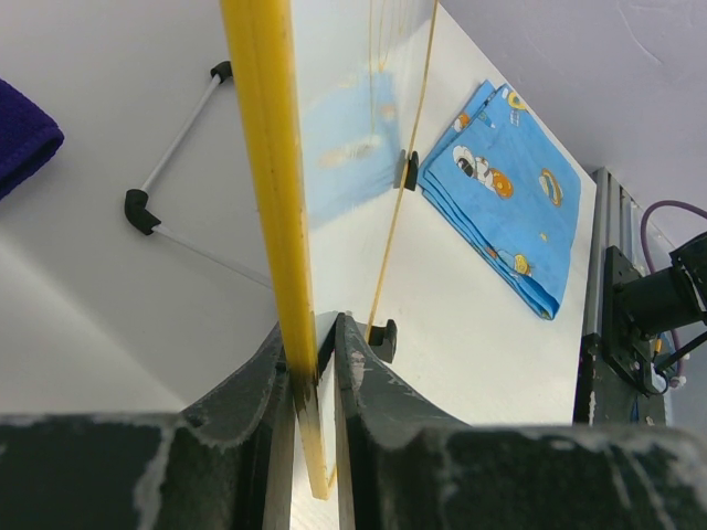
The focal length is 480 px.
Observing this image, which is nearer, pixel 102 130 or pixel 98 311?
pixel 98 311

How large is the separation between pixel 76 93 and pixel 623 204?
2.428 ft

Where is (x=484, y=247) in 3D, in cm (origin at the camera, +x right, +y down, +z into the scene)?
(11.5, -1.5, 43.4)

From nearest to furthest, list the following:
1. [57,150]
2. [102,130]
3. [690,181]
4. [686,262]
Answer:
[57,150]
[102,130]
[686,262]
[690,181]

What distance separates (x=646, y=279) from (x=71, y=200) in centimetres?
54.9

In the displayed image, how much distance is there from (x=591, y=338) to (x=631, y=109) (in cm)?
41.2

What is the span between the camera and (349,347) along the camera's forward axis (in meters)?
0.113

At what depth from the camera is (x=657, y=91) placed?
2.269ft

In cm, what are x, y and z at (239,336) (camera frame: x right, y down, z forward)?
(-6.1, 3.8, 25.1)

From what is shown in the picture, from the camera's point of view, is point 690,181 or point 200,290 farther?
point 690,181

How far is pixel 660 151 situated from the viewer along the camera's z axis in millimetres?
739

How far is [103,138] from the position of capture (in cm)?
25.1

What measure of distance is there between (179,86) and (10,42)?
93mm

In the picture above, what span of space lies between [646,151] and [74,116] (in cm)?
77.8

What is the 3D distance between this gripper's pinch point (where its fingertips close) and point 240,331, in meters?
0.115

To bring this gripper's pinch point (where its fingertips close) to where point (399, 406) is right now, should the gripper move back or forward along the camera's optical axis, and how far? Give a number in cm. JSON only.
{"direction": "back", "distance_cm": 6.8}

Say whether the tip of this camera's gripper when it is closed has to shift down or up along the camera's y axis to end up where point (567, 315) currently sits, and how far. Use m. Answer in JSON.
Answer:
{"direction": "down", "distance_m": 0.031}

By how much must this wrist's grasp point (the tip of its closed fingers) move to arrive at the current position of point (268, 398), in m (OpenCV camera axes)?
(-0.003, 0.005, -0.063)

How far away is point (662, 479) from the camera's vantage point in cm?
3.2

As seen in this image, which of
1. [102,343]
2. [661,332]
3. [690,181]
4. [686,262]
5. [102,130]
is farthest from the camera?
[690,181]

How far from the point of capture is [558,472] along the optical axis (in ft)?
0.106

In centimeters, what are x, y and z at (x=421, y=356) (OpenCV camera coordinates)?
(4.5, 6.2, 33.0)

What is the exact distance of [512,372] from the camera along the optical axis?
387 millimetres

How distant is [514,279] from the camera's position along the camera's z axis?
44.1 centimetres

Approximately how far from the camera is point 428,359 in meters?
0.333

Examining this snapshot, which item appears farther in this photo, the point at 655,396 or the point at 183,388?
the point at 655,396

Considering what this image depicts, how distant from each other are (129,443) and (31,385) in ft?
0.630
